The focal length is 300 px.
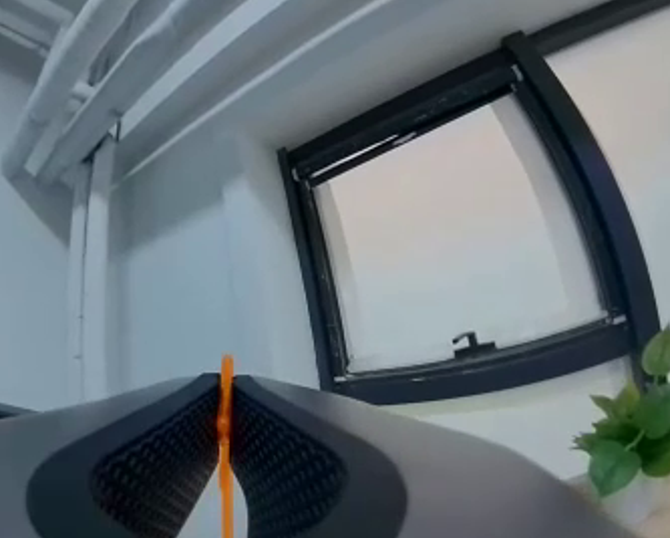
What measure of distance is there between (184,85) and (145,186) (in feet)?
1.559

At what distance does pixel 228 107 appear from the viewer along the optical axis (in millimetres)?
919

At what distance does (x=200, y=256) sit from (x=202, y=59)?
27.90 inches

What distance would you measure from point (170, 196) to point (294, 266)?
1.841ft

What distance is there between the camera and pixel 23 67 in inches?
36.04

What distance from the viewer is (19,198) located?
0.915 m

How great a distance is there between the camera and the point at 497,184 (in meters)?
0.876

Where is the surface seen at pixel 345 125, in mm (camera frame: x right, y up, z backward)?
(54, 500, -1030)

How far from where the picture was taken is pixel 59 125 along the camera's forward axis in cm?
112.6

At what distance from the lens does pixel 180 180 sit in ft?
3.286

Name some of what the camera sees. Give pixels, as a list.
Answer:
- thin stick (226, 498)

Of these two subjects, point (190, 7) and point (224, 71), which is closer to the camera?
point (190, 7)

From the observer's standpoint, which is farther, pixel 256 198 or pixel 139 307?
pixel 139 307

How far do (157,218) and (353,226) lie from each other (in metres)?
0.743

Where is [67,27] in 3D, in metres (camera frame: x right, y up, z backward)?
(-1.184, 1.161, -0.793)

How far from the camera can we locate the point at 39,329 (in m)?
0.943

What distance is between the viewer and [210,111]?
38.29 inches

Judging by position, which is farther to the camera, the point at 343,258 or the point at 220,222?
the point at 343,258
